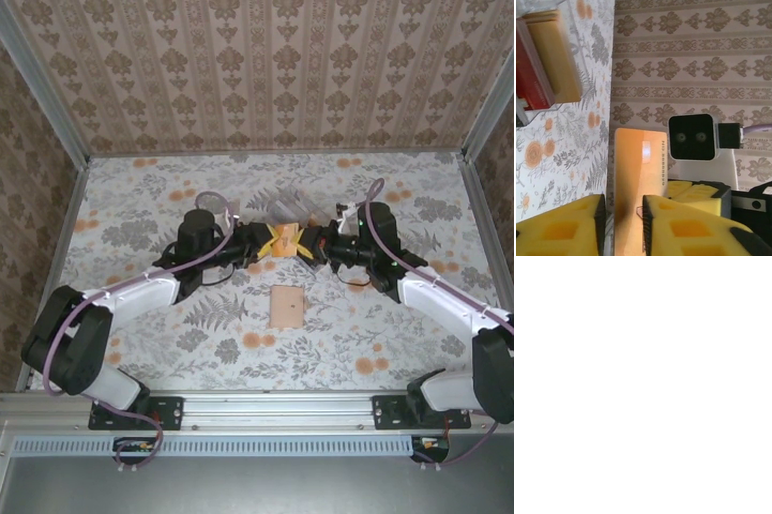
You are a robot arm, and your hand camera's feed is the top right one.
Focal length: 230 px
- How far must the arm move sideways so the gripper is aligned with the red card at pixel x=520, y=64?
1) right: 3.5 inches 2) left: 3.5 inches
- 2) left: 3.5 inches
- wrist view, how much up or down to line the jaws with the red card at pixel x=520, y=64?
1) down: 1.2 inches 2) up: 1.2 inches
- 2) up: 1.2 inches
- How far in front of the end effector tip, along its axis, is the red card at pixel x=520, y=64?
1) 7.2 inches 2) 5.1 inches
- 2) 5.1 inches
